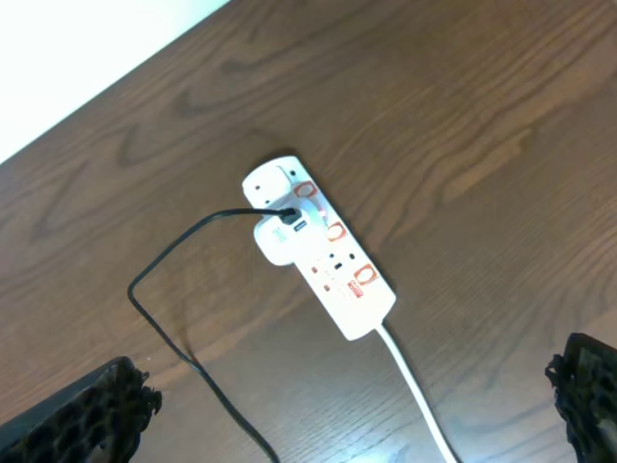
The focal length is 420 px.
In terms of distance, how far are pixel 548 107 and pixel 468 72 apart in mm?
96

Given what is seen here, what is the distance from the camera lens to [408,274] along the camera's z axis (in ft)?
1.461

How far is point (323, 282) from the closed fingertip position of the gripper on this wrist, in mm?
340

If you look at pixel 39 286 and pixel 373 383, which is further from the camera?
pixel 39 286

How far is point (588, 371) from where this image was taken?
0.077 m

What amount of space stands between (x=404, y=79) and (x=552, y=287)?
281mm

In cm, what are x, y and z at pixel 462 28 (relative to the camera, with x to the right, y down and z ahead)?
(17.9, -23.5, 47.0)

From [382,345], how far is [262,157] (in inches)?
9.85

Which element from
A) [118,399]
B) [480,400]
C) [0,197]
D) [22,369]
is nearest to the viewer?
[118,399]

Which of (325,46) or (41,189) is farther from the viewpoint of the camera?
(41,189)

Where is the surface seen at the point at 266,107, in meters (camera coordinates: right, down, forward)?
(-0.048, -0.147, 0.498)

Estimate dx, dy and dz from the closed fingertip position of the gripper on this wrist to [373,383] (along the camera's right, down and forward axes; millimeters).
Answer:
(63, 127, 343)

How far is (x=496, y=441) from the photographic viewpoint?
41.0cm

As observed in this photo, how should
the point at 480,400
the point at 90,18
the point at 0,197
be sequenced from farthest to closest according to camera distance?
the point at 0,197 → the point at 90,18 → the point at 480,400

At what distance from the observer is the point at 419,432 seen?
0.423 m

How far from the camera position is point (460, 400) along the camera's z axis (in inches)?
16.54

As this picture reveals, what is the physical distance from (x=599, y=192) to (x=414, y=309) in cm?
23.4

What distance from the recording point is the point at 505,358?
1.370 feet

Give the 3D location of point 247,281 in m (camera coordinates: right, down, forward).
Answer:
(-0.067, 0.055, 0.475)

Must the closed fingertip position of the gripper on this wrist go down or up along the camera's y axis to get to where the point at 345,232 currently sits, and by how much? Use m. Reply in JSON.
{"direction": "up", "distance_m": 0.034}

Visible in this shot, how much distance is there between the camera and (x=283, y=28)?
0.508m

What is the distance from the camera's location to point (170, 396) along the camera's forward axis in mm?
474

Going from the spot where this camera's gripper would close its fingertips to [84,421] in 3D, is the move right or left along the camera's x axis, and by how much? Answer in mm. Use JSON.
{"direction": "left", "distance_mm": 45}

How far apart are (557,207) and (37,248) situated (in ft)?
1.976

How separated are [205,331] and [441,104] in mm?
369

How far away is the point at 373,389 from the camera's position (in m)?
0.437

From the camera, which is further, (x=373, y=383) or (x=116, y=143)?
(x=116, y=143)
